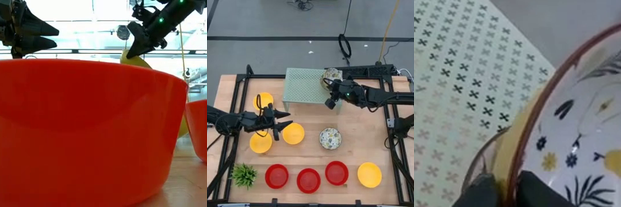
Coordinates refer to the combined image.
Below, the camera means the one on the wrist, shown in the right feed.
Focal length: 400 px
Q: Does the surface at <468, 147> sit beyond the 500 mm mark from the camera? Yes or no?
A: no
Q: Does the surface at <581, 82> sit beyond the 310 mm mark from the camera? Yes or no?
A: no
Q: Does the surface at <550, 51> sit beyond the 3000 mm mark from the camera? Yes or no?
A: no
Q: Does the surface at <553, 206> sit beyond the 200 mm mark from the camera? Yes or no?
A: no
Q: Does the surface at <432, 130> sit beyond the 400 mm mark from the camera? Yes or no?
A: no
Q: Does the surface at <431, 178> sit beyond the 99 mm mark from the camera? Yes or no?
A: yes
